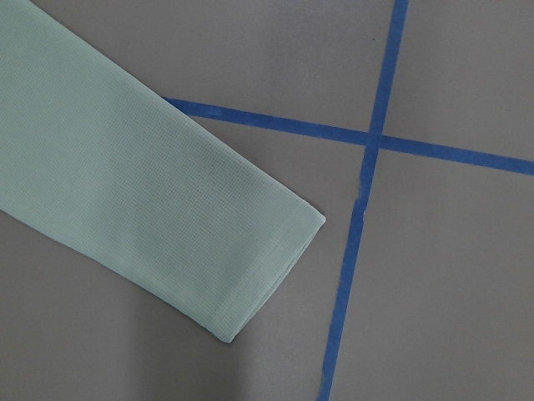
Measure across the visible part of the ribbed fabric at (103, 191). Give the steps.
Real size ≈ 13.6 cm
Opposite edges: (66, 244), (167, 103)
Size in pixels = √((167 − 66)² + (244 − 103)²) = 173 px
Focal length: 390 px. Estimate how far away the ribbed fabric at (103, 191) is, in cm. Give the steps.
Depth = focal length × real size / size in pixels = 390 × 13.6 / 173 = 30.7 cm
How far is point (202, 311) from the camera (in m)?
0.301
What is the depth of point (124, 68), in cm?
29.2
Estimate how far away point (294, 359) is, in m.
0.304
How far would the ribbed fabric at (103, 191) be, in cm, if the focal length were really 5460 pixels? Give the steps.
Depth = focal length × real size / size in pixels = 5460 × 13.6 / 173 = 429.2 cm
